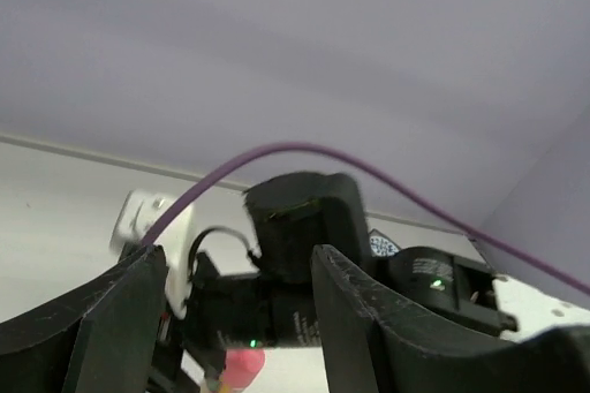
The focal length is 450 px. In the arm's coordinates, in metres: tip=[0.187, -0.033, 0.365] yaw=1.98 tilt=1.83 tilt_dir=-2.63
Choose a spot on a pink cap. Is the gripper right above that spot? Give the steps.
Pink cap: at (244, 363)
Going straight down, the gripper lands: below the picture
Offset right in the picture ≈ 0.087 m
Offset up in the picture ≈ 0.136 m
Picture right, in the arm's axes = (cos(yaw), sin(yaw)) = (cos(1.98), sin(1.98)) = (-0.398, 0.917)
Picture up, in the arm's axes = (-sin(yaw), cos(yaw)) = (-0.917, -0.398)
Move = offset right · picture right + offset up · picture up = 0.087 · (-0.398, 0.917) + 0.136 · (-0.917, -0.398) = (-0.159, 0.026) m
New position = tip + move = (0.187, -0.033) + (-0.159, 0.026) = (0.028, -0.007) m
Distance to move = √((-0.159)² + 0.026²) = 0.161 m
Lined up (within 0.02 m)? 0.161 ≥ 0.02, so no
